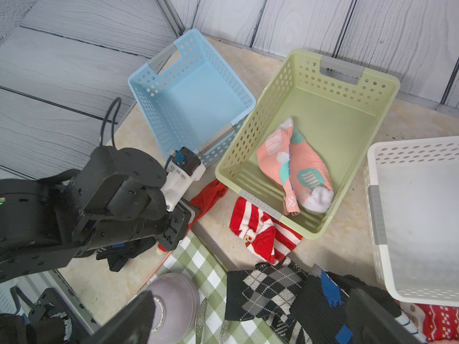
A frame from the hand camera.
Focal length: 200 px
Robot, how far up or down in your own frame do you need to shift to line up with the green basket at column 267, row 116?
Answer: 0.016 m up
For alignment with the single pink sock at column 297, row 165, would you move the gripper left or right?
Options: left | right
Answer: right
Test item: indicate whether the white basket at column 377, row 208 is located left or right of the gripper.
Options: left | right
Answer: right
fingertips—the red-and-white striped sock at column 261, row 232 distance?
Options: 0.467 m | 0.845 m | 1.527 m | 0.259 m
Answer: 0.259 m
How much does the wrist need to advance for the fingertips to be even with the single pink sock at column 297, row 165?
Options: 0.166 m | 0.289 m
Answer: 0.289 m
Give the horizontal offset in the image from the fingertips to the green basket at column 267, row 116.
Options: 0.028 m to the right | 0.028 m to the left
Answer: 0.028 m to the right
What's the approach distance from the fingertips to the green basket at column 267, row 116?
Options: 0.369 m | 0.197 m
Answer: 0.369 m
